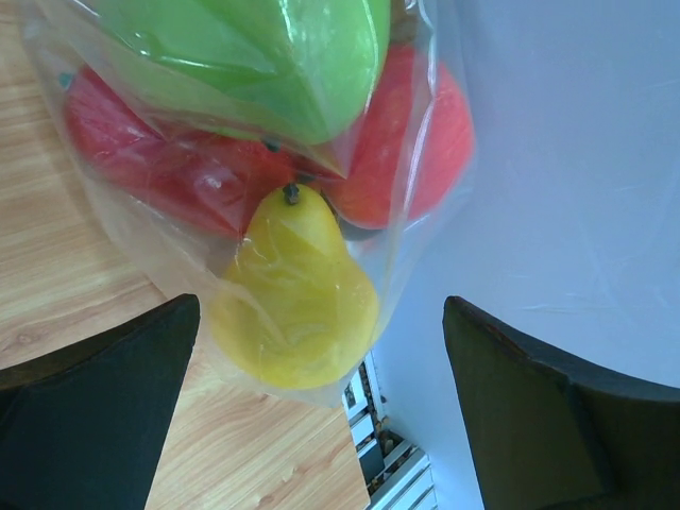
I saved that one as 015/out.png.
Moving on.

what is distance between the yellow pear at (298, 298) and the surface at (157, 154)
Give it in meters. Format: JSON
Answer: {"estimate_m": 0.073}
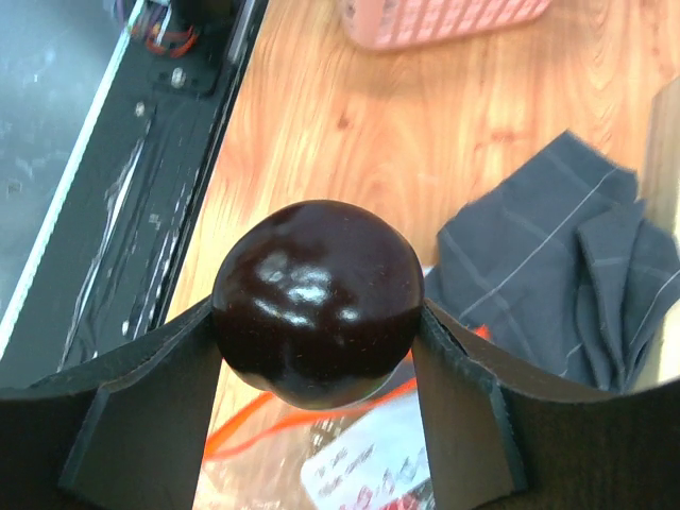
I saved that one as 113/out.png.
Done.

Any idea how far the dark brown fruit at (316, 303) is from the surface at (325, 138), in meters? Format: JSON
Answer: {"estimate_m": 0.341}
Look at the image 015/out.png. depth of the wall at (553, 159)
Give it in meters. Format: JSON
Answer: {"estimate_m": 0.190}
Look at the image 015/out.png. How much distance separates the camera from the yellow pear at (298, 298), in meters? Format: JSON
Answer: {"estimate_m": 0.154}
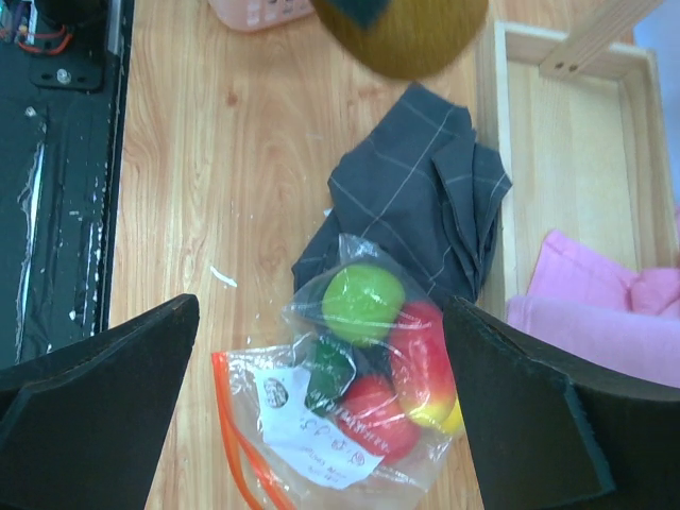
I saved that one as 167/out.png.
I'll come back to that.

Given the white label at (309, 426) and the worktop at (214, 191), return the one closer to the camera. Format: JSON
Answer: {"estimate": "white label"}
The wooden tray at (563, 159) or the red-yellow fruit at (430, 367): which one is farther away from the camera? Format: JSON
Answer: {"estimate": "wooden tray"}
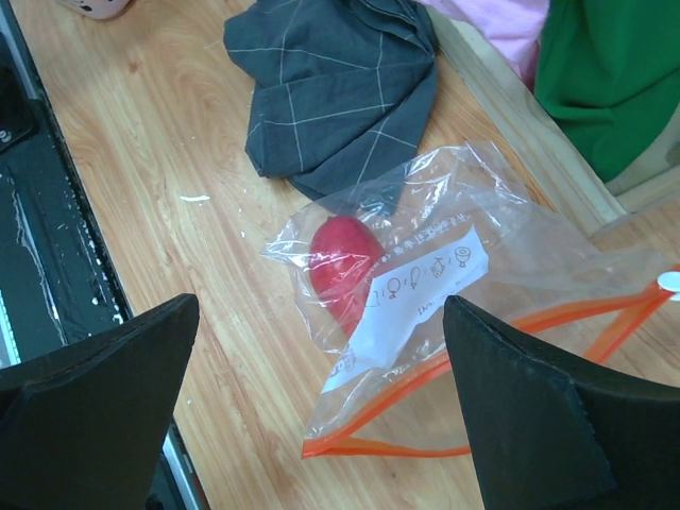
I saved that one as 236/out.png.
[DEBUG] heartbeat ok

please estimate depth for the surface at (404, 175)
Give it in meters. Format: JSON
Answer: {"estimate_m": 0.377}
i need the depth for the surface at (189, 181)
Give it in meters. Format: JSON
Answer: {"estimate_m": 0.440}
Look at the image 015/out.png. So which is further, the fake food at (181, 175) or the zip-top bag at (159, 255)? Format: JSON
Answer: {"estimate": "zip-top bag"}
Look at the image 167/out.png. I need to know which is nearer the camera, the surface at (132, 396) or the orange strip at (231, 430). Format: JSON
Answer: {"estimate": "surface at (132, 396)"}
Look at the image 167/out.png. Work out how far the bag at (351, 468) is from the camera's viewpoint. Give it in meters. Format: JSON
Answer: {"estimate_m": 0.328}
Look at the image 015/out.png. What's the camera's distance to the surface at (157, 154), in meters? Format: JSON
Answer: {"estimate_m": 0.150}
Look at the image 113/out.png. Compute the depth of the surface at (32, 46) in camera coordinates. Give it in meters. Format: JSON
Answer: {"estimate_m": 0.438}
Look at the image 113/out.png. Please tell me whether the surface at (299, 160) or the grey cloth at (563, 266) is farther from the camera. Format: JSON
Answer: {"estimate": "surface at (299, 160)"}
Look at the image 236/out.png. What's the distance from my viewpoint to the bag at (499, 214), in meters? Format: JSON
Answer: {"estimate_m": 0.268}
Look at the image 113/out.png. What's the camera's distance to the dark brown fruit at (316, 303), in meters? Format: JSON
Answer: {"estimate_m": 0.107}
